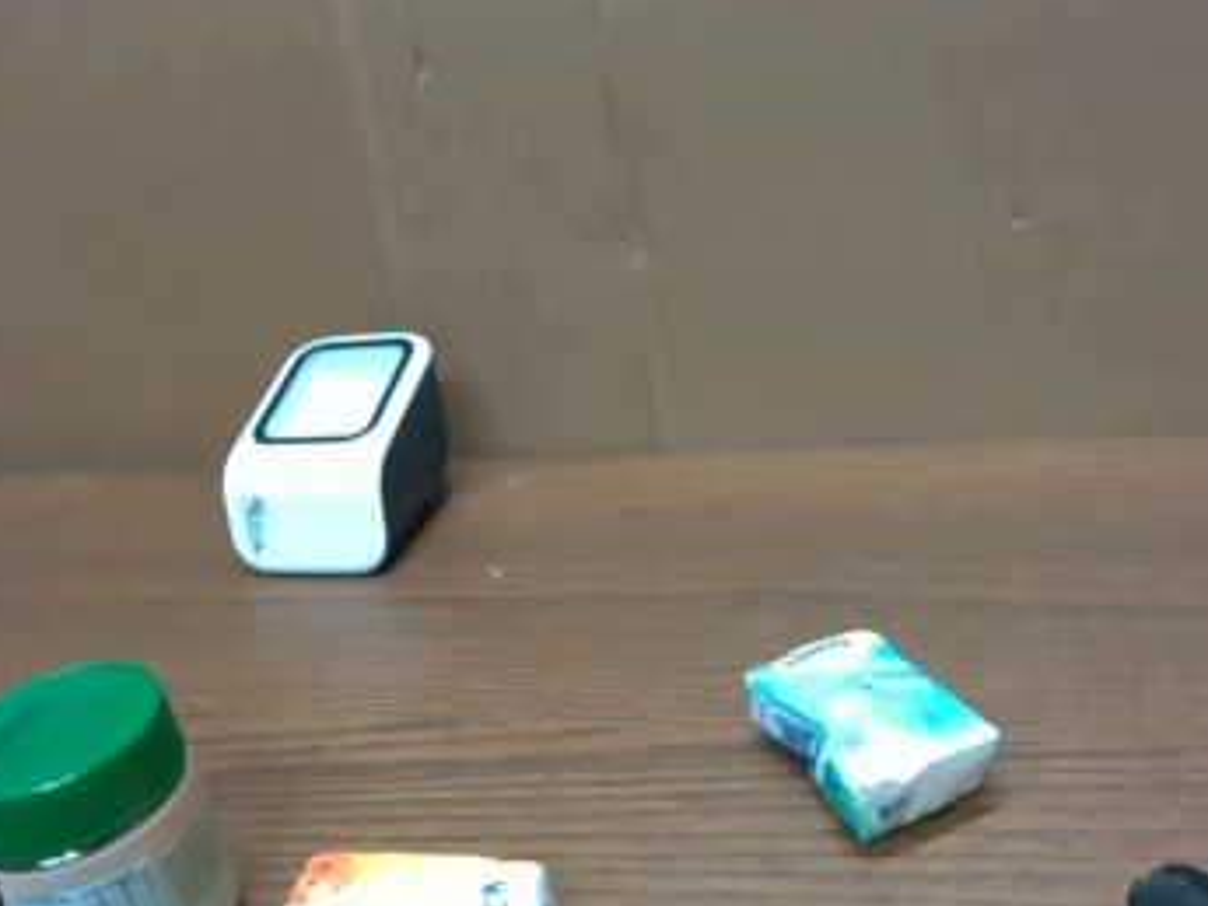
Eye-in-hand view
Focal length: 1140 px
What's the real length of the packet at (891, 739), longest dimension (centimetres)? A rough figure will do. -> roughly 7 cm
